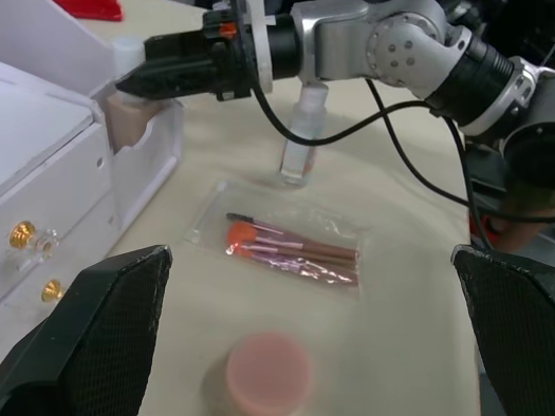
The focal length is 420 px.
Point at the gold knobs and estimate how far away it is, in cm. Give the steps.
Location: (21, 235)
Endpoints: (13, 246), (29, 223)
Size in the image = sqrt((29 - 13)**2 + (246 - 223)**2) = 28 px
Physical size ~ 1.3 cm
Distance = focal length * physical size / size in the image = 420 * 1.3 / 28 = 19.5 cm
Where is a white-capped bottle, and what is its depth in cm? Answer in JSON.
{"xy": [128, 55], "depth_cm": 30.6}
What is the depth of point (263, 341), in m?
0.287
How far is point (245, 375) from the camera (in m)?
0.267
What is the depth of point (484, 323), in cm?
8.8
